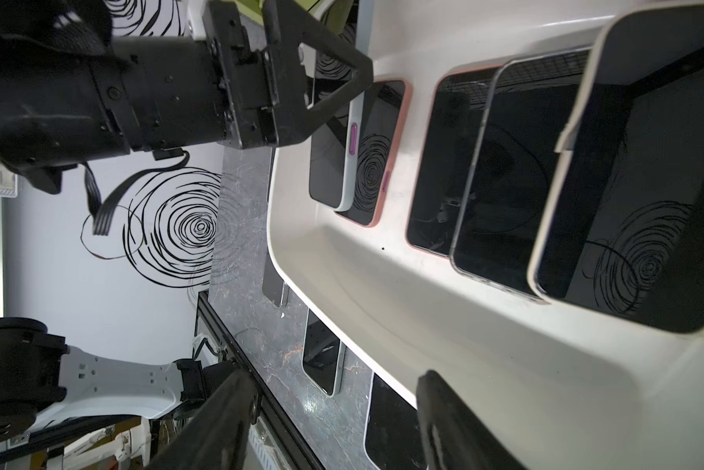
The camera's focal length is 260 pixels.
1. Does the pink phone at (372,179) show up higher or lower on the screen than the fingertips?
higher
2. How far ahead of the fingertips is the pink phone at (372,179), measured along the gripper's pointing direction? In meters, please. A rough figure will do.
roughly 0.22 meters
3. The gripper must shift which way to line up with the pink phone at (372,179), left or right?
right
